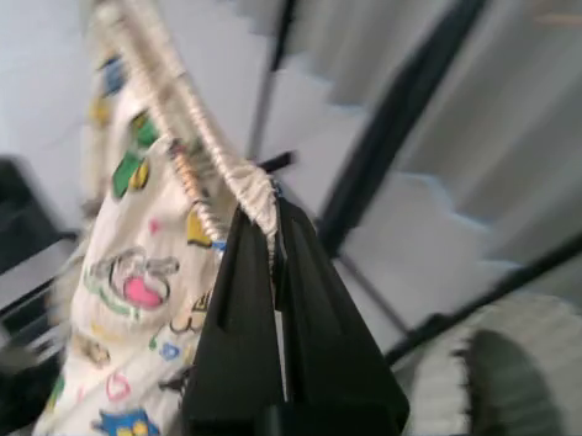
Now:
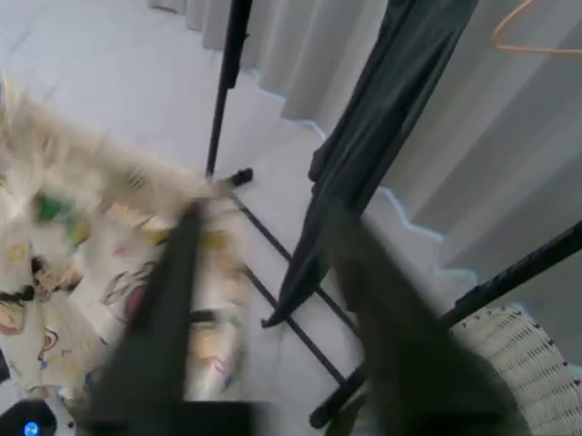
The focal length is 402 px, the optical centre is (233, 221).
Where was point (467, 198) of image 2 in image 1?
[516, 189]
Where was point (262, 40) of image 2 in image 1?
[310, 25]
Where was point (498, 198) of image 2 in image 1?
[549, 189]
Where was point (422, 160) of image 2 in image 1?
[470, 149]
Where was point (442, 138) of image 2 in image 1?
[492, 126]
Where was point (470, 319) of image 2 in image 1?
[504, 304]
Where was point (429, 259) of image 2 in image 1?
[472, 249]
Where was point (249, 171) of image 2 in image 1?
[292, 155]
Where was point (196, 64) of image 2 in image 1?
[244, 49]
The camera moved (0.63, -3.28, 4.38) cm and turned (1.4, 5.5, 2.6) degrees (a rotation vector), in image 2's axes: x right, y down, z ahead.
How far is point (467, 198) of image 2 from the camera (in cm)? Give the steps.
Match in image 1: (516, 189)
Lens distortion: small
Corrected for the turn = (516, 189) rotated by (-1.4, -5.5, -2.6) degrees = (460, 189)
Shift in y = 189 - 198 = -9 px, too small to triangulate
Depth: about 122.6 cm
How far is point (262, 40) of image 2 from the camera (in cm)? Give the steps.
Match in image 1: (310, 25)
Lens distortion: small
Corrected for the turn = (310, 25) rotated by (-1.4, -5.5, -2.6) degrees = (261, 37)
Shift in y = 37 - 40 = -3 px, too small to triangulate
Depth: about 160.3 cm
